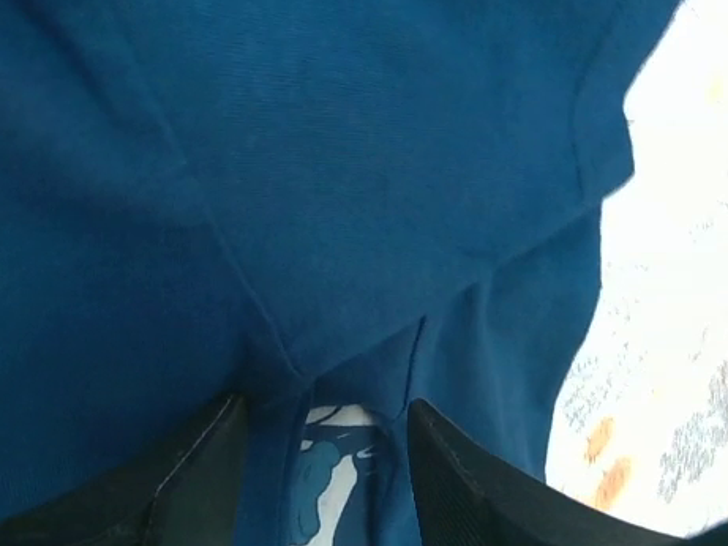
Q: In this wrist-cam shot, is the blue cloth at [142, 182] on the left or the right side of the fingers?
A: Left.
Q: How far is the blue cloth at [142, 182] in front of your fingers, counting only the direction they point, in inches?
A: 0.5 in.
